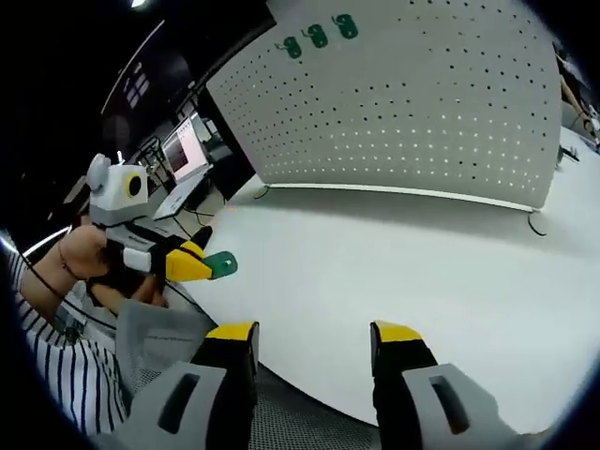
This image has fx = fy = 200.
Depth check: which is nearer the camera, the spot at x=387, y=147 or the pegboard at pixel x=403, y=103?
=> pegboard at pixel x=403, y=103
Which of the two, the spot at x=320, y=309 or the monitor at pixel x=187, y=145, is further from the camera?
=> monitor at pixel x=187, y=145
Is the spot at x=265, y=304 farther from the camera than the spot at x=300, y=365? (Y/N)
=> Y
